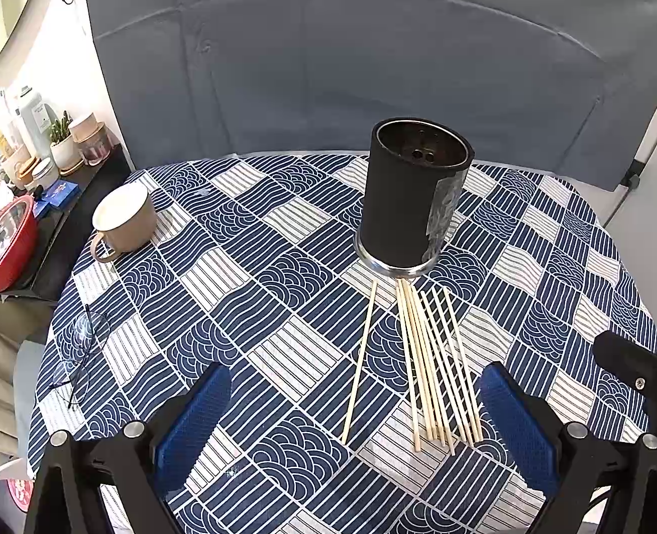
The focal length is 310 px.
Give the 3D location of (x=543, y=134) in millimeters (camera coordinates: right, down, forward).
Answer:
(431, -279, 476)

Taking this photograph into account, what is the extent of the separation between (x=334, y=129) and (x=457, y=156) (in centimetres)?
27.6

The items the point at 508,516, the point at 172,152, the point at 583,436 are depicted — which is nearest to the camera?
the point at 583,436

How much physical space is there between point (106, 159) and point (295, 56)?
401 millimetres

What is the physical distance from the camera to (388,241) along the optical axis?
345mm

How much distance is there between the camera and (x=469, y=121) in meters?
0.48

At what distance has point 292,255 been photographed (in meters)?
0.40

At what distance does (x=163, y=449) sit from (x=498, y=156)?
672mm

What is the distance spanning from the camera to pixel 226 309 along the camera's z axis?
0.34 m

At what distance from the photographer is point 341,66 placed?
414mm

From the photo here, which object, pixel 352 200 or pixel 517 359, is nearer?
pixel 517 359

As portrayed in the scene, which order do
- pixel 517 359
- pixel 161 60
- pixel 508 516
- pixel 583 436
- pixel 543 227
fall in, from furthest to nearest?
pixel 543 227
pixel 161 60
pixel 517 359
pixel 508 516
pixel 583 436

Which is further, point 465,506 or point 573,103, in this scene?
point 573,103

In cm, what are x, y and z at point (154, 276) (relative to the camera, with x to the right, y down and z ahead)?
(-23.8, 1.0, 37.3)

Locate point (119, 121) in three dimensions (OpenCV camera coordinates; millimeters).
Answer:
(-415, -285, 453)

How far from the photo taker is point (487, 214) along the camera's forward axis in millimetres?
460

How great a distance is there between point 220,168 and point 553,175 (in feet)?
2.33

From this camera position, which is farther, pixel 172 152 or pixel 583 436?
pixel 172 152

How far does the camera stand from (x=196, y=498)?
0.702ft

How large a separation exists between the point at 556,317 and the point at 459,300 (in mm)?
156

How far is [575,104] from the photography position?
1.320ft

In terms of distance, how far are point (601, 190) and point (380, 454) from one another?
2.713 ft

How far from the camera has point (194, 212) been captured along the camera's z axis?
44.5 centimetres
